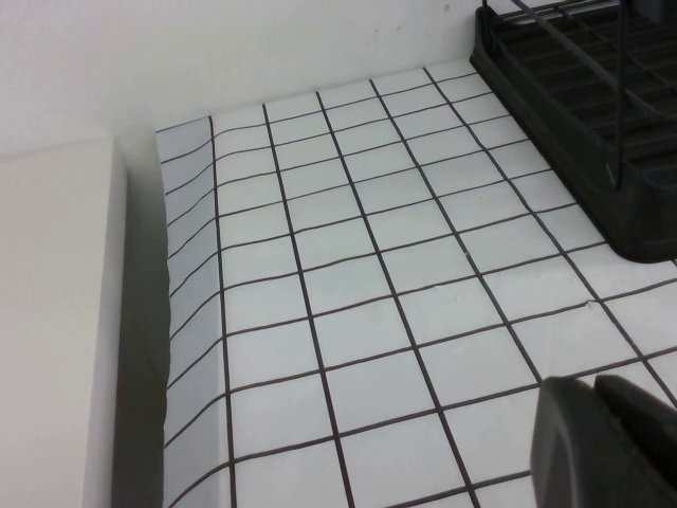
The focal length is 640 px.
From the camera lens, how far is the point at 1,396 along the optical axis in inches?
13.63

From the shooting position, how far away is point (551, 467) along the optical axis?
10.4 centimetres

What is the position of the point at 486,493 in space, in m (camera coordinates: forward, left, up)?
(0.268, -0.060, -0.097)

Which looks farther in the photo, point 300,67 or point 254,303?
point 300,67

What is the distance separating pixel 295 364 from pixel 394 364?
0.052 m

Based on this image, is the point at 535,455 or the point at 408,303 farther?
the point at 408,303

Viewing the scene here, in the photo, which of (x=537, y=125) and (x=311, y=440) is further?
(x=537, y=125)

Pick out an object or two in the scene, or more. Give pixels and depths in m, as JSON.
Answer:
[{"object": "white block", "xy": [53, 319], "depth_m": 0.392}, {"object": "rack", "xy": [592, 95], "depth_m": 0.451}]

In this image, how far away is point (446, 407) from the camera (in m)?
0.303

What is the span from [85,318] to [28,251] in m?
0.094

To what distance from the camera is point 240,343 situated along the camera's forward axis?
1.150 feet

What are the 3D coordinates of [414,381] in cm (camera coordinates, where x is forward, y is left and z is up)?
(31.2, -3.5, -5.9)

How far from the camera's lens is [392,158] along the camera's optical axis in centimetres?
47.1

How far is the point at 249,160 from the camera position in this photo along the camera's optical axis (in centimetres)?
49.7

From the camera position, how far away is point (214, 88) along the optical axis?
1.812ft

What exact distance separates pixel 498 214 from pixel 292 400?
178mm

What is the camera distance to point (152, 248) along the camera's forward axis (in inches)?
23.65

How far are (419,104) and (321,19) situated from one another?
0.353 feet
